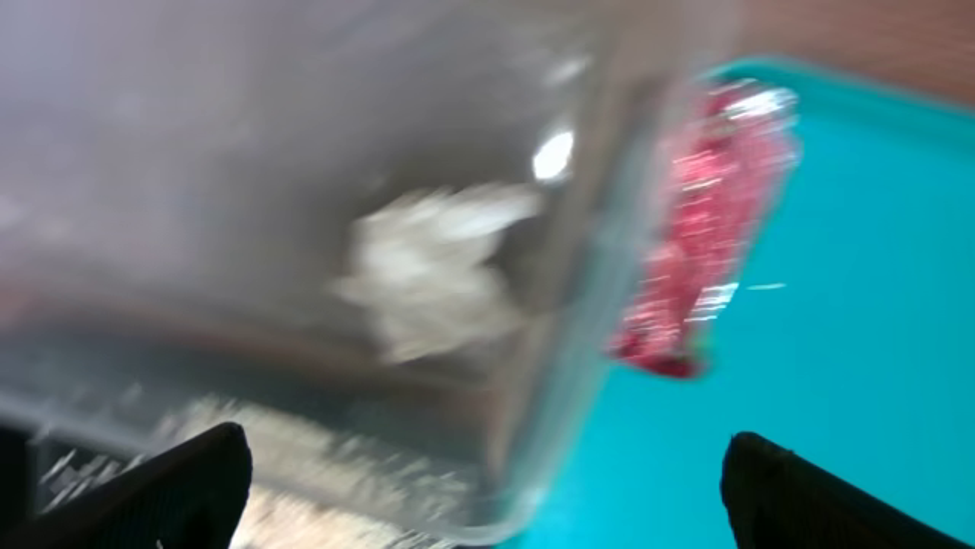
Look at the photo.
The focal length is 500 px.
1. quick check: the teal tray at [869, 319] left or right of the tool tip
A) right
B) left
A
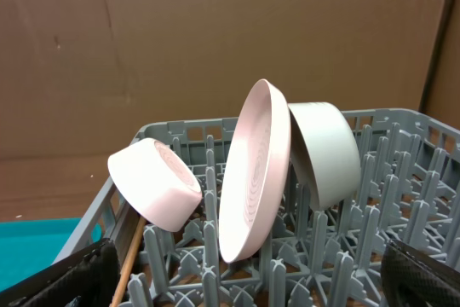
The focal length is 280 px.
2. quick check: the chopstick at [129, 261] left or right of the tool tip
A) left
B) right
A
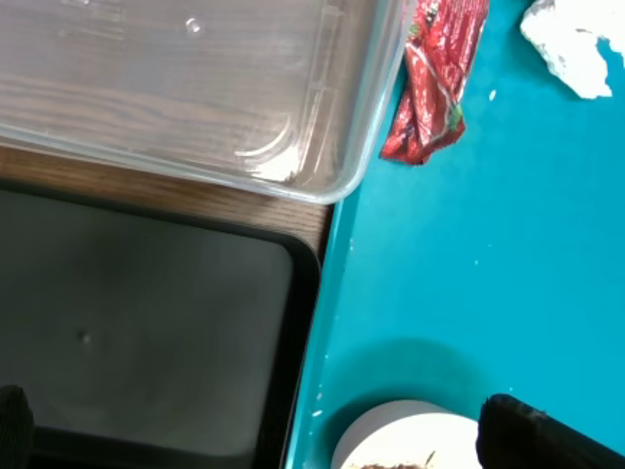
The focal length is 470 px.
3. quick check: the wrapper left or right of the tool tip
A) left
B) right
B
